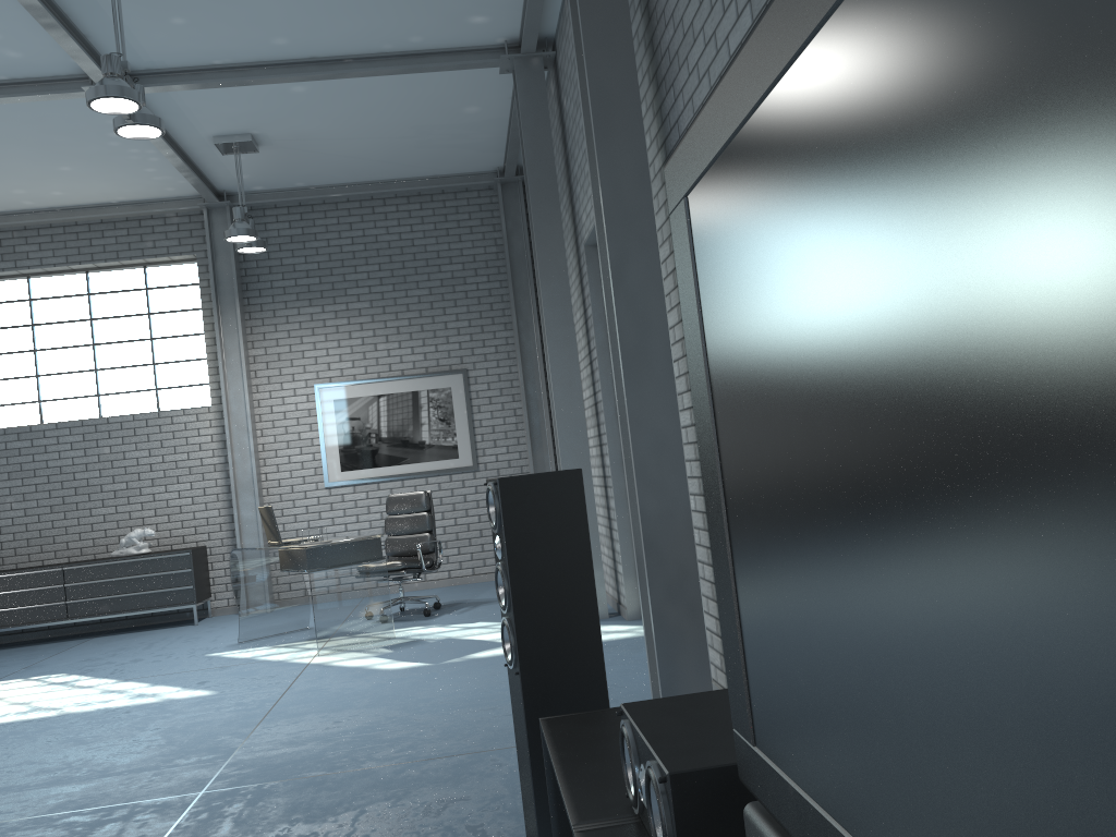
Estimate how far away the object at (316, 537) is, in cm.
656.4
